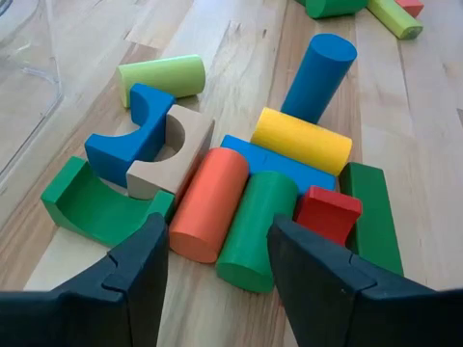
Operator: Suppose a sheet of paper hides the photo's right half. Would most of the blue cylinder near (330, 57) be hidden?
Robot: yes
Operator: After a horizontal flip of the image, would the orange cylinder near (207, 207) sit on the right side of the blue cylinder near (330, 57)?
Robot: yes
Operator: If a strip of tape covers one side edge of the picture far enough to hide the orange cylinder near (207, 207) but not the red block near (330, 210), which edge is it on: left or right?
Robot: left
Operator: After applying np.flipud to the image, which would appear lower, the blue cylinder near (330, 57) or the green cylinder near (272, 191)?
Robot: the blue cylinder
